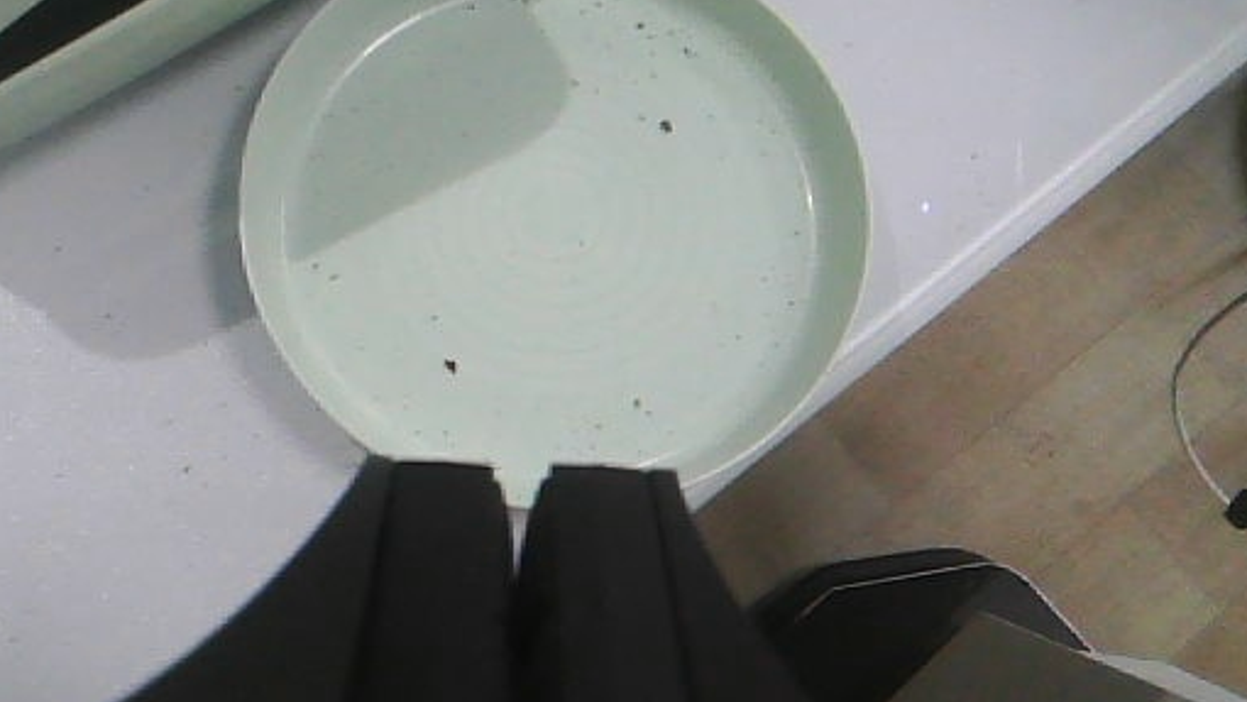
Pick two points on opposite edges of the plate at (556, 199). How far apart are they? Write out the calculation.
True size ≈ 18.3 cm
Edge pixels: (245, 251), (861, 172)
Apparent size = √((861 - 245)² + (251 - 172)²) = 621 px
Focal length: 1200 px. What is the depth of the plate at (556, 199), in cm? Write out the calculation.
Distance from the camera = focal length × true size / apparent size = 1200 × 18.3 / 621 = 35.4 cm
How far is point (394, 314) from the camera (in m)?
0.350
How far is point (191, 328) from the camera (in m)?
0.350
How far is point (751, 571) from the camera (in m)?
1.125
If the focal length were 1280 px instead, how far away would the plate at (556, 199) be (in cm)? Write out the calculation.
Distance from the camera = focal length × true size / apparent size = 1280 × 18.3 / 621 = 37.7 cm
